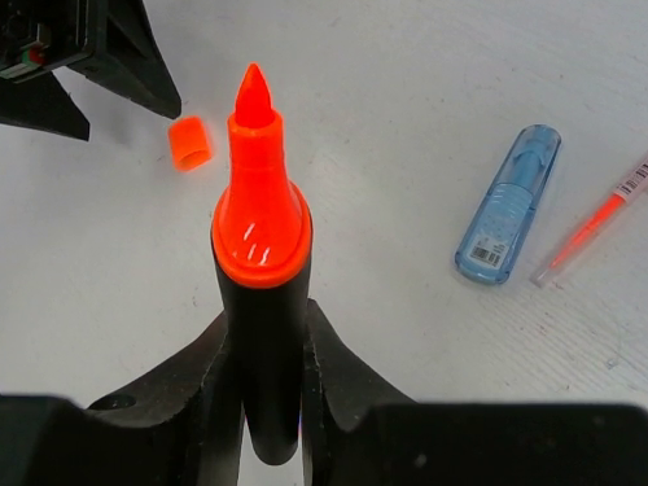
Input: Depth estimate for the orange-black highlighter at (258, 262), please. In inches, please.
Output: 3.0 inches
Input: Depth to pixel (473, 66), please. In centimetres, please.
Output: 29.5 centimetres
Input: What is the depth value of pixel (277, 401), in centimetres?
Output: 10.9 centimetres
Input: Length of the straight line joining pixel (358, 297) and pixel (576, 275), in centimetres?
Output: 10.7 centimetres
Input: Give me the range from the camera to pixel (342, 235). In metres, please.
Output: 0.293 metres
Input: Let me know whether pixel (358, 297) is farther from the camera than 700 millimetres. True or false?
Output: False
